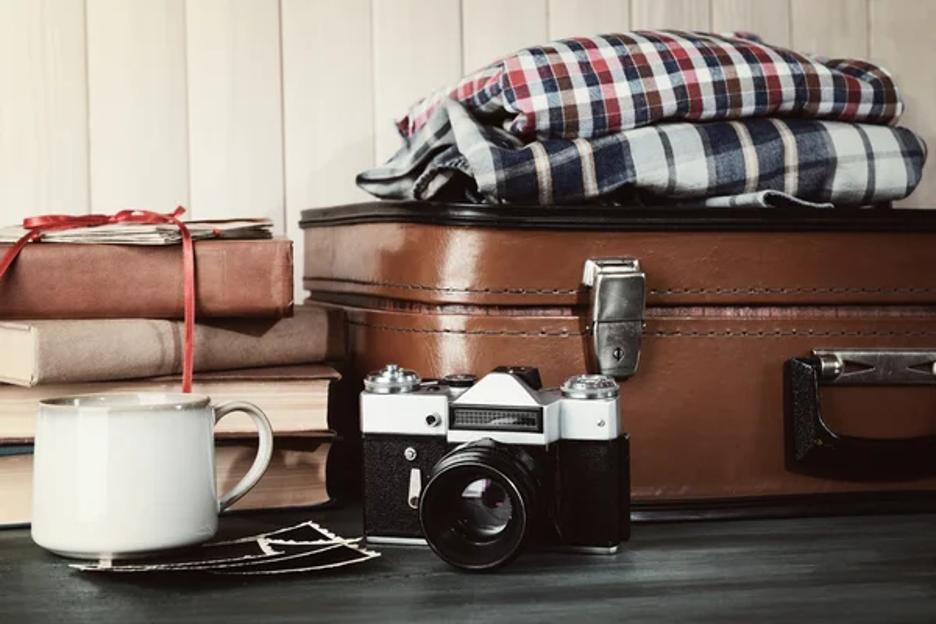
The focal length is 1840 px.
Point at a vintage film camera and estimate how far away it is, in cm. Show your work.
Position in the image: (495, 464)
Edge pixels: (364, 454), (629, 473)
Size in the image = sqrt((629 - 364)^2 + (473 - 454)^2) = 266 px
Actual size: about 13.4 cm
Distance from the camera = focal length * actual size / size in the image = 1840 * 13.4 / 266 = 92.7 cm
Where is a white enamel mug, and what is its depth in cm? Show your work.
Position in the image: (131, 471)
Edge pixels: (35, 493), (272, 443)
Size in the image = sqrt((272 - 35)^2 + (493 - 443)^2) = 242 px
Actual size: about 11.8 cm
Distance from the camera = focal length * actual size / size in the image = 1840 * 11.8 / 242 = 89.7 cm
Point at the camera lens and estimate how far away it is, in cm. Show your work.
Position in the image: (479, 504)
Edge pixels: (454, 565), (504, 445)
Size in the image = sqrt((504 - 454)^2 + (565 - 445)^2) = 130 px
Actual size: about 6.3 cm
Distance from the camera = focal length * actual size / size in the image = 1840 * 6.3 / 130 = 89.2 cm
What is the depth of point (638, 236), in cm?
100.1
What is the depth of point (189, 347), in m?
0.994
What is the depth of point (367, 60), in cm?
129.8
